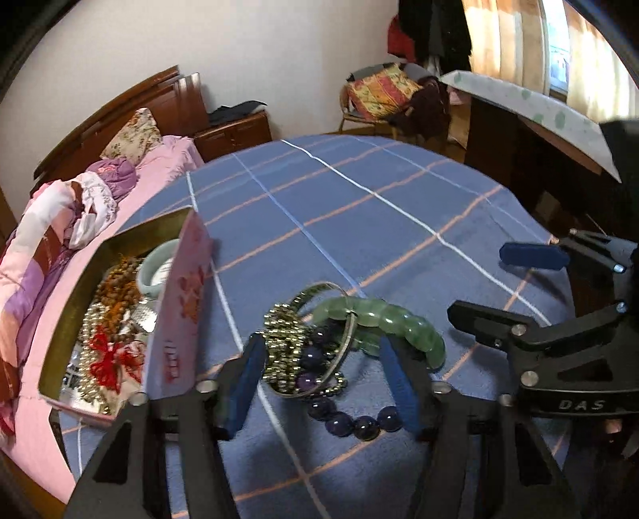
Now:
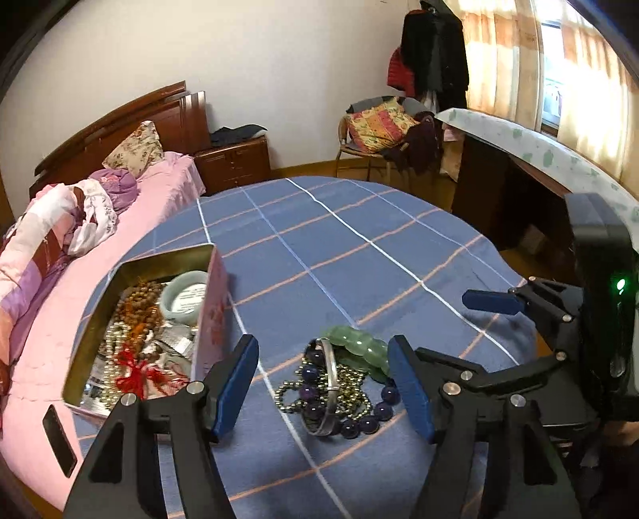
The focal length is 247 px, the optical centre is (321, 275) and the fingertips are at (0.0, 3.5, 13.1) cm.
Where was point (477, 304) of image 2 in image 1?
[516, 256]
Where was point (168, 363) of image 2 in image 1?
[142, 344]
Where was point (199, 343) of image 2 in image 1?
[160, 315]
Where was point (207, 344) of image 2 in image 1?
[173, 317]
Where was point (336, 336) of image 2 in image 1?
[339, 308]
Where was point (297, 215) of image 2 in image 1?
[291, 173]
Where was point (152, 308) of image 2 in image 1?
[129, 285]
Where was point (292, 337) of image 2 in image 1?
[276, 302]
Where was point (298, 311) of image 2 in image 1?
[286, 273]
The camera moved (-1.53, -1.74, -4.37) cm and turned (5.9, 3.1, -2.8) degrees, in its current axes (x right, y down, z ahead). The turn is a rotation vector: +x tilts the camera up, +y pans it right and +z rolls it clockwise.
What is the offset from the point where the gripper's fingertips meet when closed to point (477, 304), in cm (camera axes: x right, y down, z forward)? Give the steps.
Same point in image 1: (516, 256)
Lens distortion: too large to triangulate
Depth by eye ≈ 18.1 cm
Right of the camera ≈ 13.4 cm
Down from the camera ≈ 2.4 cm
From the fingertips = (right, down, depth) - fingertips = (13.4, 2.4, 18.1) - (0.0, 3.5, 13.1) = (13.4, -1.1, 5.0) cm
Between the fingers? no
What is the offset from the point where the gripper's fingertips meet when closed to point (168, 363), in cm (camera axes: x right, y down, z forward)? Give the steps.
Same point in image 1: (142, 344)
Lens distortion: too large to triangulate
Depth by eye ≈ 18.5 cm
Right of the camera ≈ -14.2 cm
Down from the camera ≈ 8.2 cm
From the fingertips = (right, down, depth) - fingertips = (-14.2, 8.2, 18.5) - (0.0, 3.5, 13.1) = (-14.2, 4.7, 5.4) cm
Between the fingers? no
